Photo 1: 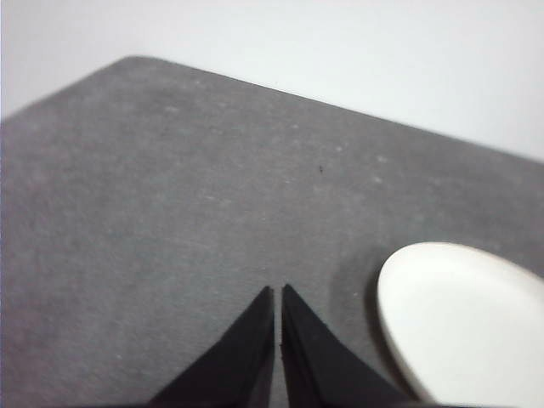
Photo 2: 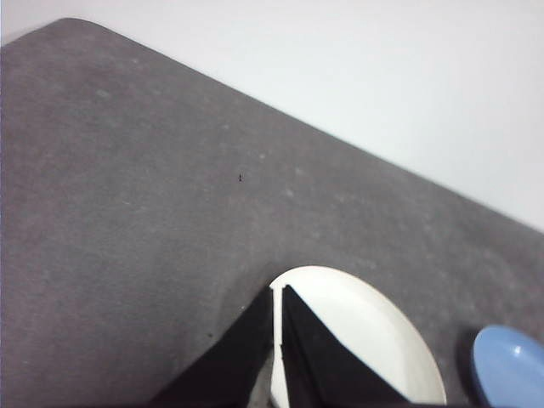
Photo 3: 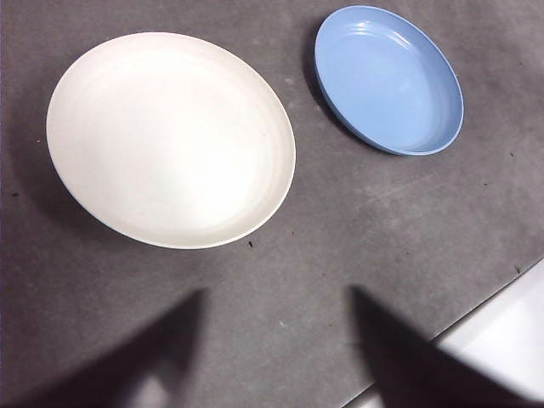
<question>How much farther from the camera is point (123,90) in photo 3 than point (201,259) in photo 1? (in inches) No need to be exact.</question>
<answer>2 inches.</answer>
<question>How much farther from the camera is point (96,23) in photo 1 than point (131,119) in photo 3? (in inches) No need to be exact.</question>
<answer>13 inches.</answer>
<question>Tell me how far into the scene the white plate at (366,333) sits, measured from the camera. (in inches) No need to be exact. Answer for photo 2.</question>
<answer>16 inches.</answer>
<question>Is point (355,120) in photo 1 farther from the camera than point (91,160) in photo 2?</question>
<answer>Yes.</answer>
